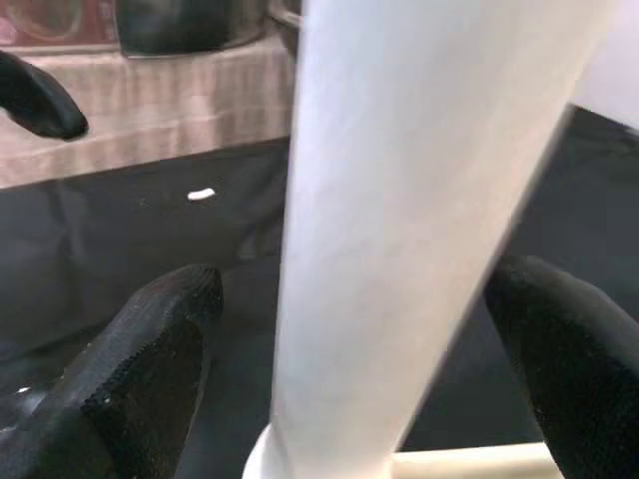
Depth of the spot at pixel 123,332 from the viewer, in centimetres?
6.5
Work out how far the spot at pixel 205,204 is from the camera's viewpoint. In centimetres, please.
34.9
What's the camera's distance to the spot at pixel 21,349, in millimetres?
226
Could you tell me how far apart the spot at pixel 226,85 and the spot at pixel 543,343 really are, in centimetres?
72.8
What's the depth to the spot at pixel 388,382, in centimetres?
8.5
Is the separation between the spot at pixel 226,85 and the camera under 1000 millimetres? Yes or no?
Yes
